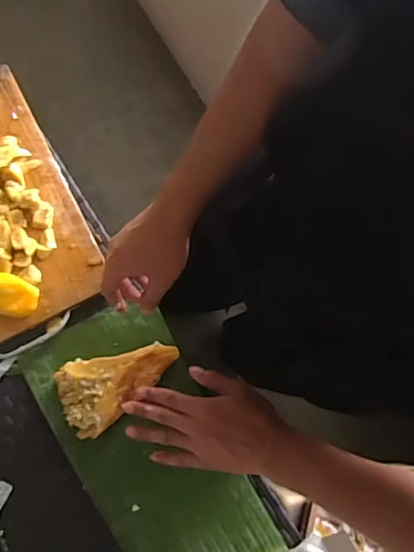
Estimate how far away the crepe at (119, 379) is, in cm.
59.5
